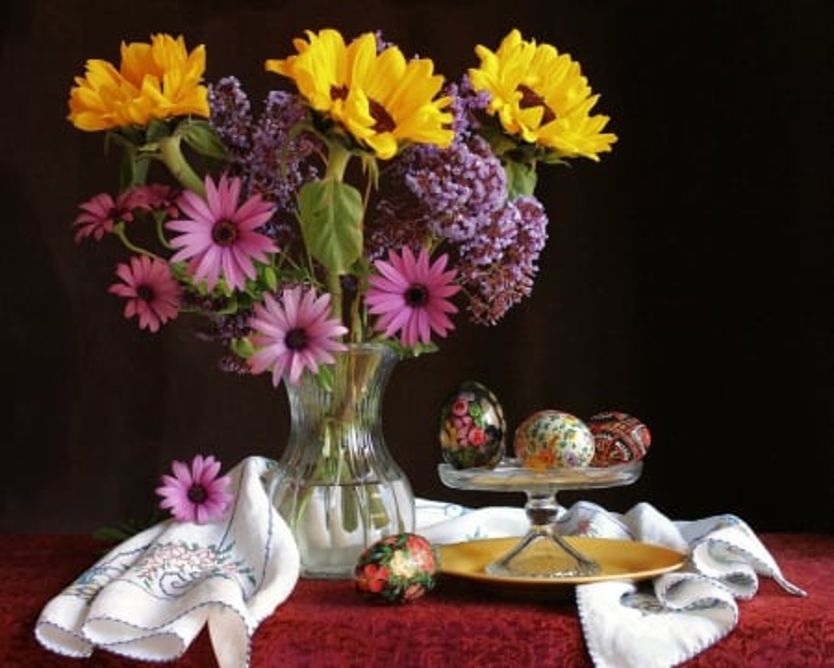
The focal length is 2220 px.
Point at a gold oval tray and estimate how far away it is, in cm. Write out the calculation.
Pixel: (593, 548)
Endpoints: (440, 561), (684, 561)
Size in the image = 684 - 440 = 244 px
Actual size: about 18.0 cm
Depth = focal length * actual size / size in the image = 2220 * 18.0 / 244 = 163.8 cm
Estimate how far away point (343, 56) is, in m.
1.52
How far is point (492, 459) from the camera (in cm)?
160.2
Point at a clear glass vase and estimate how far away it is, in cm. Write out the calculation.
Pixel: (341, 466)
Endpoints: (332, 578), (351, 346)
Size in the image = sqrt((351 - 332)^2 + (578 - 346)^2) = 233 px
Actual size: about 17.1 cm
Depth = focal length * actual size / size in the image = 2220 * 17.1 / 233 = 162.9 cm
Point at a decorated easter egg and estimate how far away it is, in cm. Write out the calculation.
Pixel: (471, 427)
Endpoints: (471, 381), (473, 466)
Size in the image = sqrt((473 - 471)^2 + (466 - 381)^2) = 85 px
Actual size: about 6.2 cm
Depth = focal length * actual size / size in the image = 2220 * 6.2 / 85 = 161.9 cm
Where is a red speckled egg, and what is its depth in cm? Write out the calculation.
Pixel: (397, 568)
Endpoints: (354, 581), (438, 557)
Size in the image = sqrt((438 - 354)^2 + (581 - 557)^2) = 87 px
Actual size: about 6.0 cm
Depth = focal length * actual size / size in the image = 2220 * 6.0 / 87 = 153.1 cm
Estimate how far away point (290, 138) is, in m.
1.56
